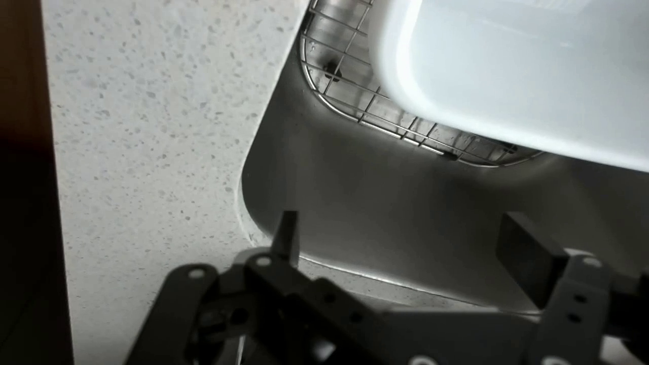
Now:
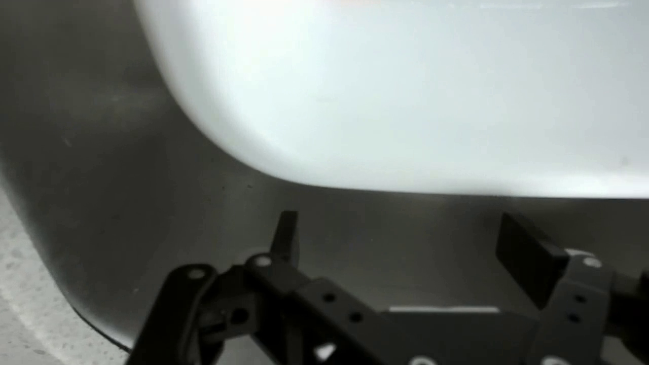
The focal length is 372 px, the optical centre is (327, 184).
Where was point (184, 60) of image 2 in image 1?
[391, 30]
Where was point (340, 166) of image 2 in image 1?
[441, 109]
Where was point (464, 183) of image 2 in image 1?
[501, 133]
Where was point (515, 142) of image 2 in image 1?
[531, 116]
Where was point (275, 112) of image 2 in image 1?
[416, 70]
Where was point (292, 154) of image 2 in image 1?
[419, 96]
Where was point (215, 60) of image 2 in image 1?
[404, 34]
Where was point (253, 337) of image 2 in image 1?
on the gripper
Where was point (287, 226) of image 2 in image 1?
on the gripper
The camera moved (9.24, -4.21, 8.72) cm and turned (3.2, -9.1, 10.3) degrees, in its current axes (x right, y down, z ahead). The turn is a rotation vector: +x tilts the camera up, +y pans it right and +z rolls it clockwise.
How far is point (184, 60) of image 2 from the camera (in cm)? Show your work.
In image 1: (391, 30)
Lens distortion: small
Without the rotation = (391, 30) rotated by (-3.2, 9.1, -10.3) degrees = (424, 35)
Disparity in x = 424 − 184 = 240 px
Pixels from centre = 424 − 327 = 97 px
Depth = (focal length × move right − pixels from centre × move ahead) / disparity = (372 × 9.24 − 97 × 8.72) / 240 = (3437.28 − 845.84) / 240 = 2591.44 / 240 = 10.8 cm
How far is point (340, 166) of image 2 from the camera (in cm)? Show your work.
In image 1: (441, 109)
Lens distortion: small
Without the rotation = (441, 109) rotated by (-3.2, 9.1, -10.3) degrees = (493, 101)
Disparity in x = 493 − 340 = 153 px
Pixels from centre = 493 − 327 = 166 px
Depth = (focal length × move right − pixels from centre × move ahead) / disparity = (372 × 9.24 − 166 × 8.72) / 153 = (3437.28 − 1447.52) / 153 = 1989.76 / 153 = 13.0 cm
